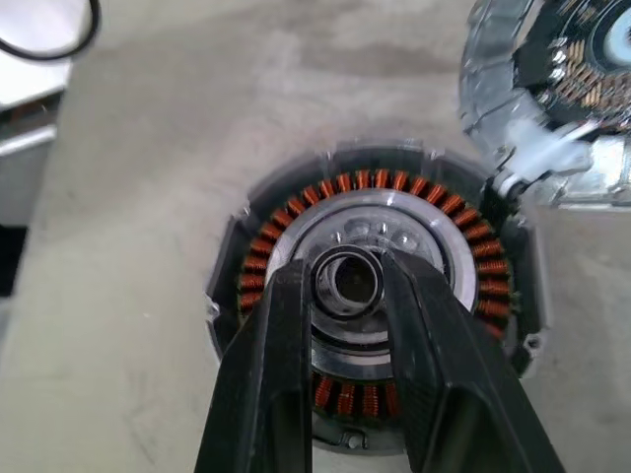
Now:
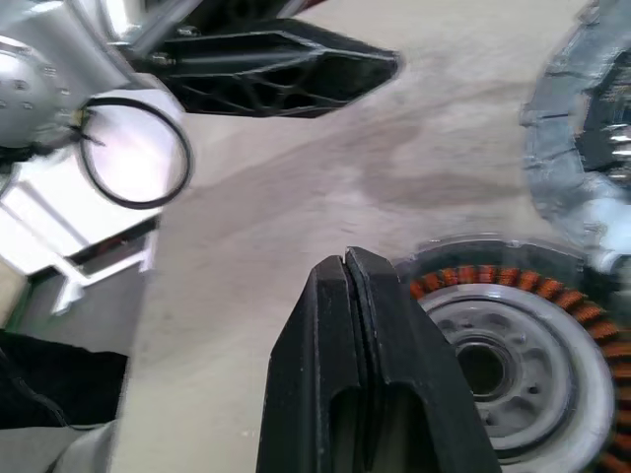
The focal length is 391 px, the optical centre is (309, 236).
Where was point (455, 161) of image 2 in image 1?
[401, 51]
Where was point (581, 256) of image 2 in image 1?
[488, 176]
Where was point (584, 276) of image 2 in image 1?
[484, 196]
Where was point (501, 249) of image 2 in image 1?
[419, 158]
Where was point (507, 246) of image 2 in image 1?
[425, 156]
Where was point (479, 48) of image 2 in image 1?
out of view
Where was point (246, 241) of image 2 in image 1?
[166, 113]
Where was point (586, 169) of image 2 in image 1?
[515, 85]
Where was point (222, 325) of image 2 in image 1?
[133, 202]
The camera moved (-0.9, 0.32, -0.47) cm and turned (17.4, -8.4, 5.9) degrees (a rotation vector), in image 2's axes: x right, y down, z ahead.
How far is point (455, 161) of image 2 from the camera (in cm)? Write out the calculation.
In image 1: (401, 51)
Lens distortion: small
With the camera's turn undone = (401, 51) rotated by (-17.4, 8.4, -5.9) degrees = (440, 167)
Disparity in x = 440 - 455 = -15 px
Pixels from centre = 440 - 309 = 131 px
Depth = (focal length * move right - pixels from centre * move ahead) / disparity = (391 * (-0.9) - 131 * (-0.47)) / (-15) = (-351.9 - (-61.57)) / (-15) = -290.33 / (-15) = 19.4 cm
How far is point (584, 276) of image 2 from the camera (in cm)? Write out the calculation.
In image 1: (484, 196)
Lens distortion: small
With the camera's turn undone = (484, 196) rotated by (-17.4, 8.4, -5.9) degrees = (561, 295)
Disparity in x = 561 - 584 = -23 px
Pixels from centre = 561 - 309 = 252 px
Depth = (focal length * move right - pixels from centre * move ahead) / disparity = (391 * (-0.9) - 252 * (-0.47)) / (-23) = (-351.9 - (-118.44)) / (-23) = -233.46 / (-23) = 10.2 cm
